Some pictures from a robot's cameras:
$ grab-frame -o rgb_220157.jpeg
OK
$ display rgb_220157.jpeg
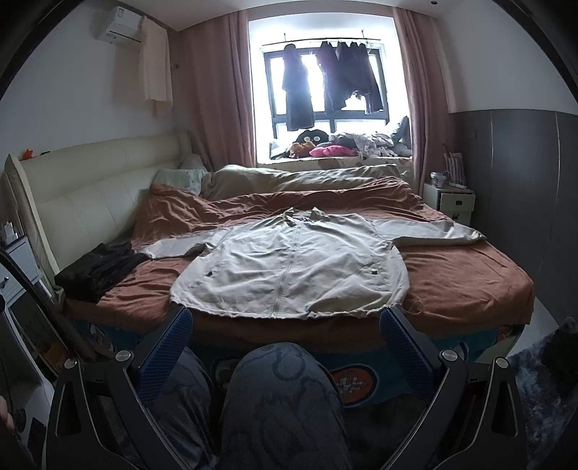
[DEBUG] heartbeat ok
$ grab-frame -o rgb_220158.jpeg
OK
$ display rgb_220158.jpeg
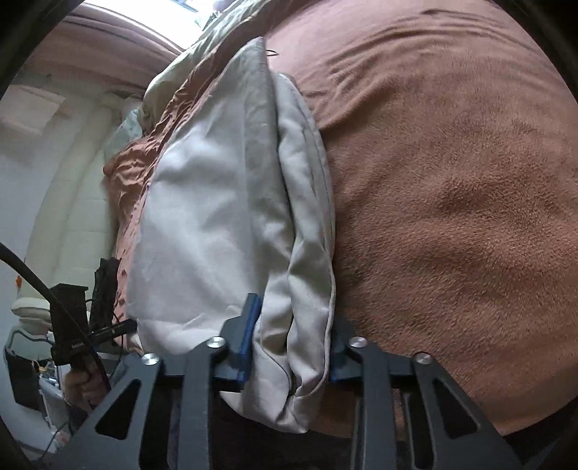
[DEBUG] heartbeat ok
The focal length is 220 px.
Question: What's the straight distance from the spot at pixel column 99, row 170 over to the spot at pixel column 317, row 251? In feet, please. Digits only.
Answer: 4.7

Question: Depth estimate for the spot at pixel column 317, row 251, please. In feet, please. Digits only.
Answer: 0.3

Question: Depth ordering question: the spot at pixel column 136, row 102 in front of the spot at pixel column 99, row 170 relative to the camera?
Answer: No.

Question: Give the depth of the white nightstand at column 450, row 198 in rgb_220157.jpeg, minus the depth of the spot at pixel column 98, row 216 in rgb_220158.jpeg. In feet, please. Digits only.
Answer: 2.0

